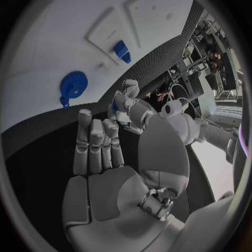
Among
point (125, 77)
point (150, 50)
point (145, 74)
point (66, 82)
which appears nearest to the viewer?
point (66, 82)

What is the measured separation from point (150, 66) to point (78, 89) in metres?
0.311

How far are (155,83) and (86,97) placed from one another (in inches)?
53.56

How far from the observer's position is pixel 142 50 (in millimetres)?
147

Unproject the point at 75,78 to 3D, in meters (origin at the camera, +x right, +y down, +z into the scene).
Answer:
(-0.088, -0.071, 0.102)

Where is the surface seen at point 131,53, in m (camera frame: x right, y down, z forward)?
(0.018, -0.147, 0.143)

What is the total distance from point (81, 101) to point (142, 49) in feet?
0.737

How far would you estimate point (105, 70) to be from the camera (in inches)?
6.05

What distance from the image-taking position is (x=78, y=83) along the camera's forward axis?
0.365 feet

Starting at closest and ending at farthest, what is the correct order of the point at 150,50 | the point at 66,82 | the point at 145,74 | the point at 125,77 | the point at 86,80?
the point at 66,82 < the point at 86,80 < the point at 150,50 < the point at 125,77 < the point at 145,74

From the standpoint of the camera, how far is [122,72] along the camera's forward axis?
0.686 feet

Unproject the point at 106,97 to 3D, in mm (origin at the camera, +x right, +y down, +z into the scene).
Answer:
(-85, -109, 329)

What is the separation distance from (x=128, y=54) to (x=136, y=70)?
146mm

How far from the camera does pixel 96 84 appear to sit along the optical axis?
0.604 feet

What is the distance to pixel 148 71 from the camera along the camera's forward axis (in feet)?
1.050

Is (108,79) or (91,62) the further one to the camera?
(108,79)

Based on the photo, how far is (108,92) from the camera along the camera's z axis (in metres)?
0.293

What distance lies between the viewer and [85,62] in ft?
0.332

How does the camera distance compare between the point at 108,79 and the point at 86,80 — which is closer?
the point at 86,80

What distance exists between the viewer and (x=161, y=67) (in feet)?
1.141

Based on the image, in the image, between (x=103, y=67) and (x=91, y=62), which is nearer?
(x=91, y=62)

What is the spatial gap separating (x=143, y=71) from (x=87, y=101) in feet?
0.887
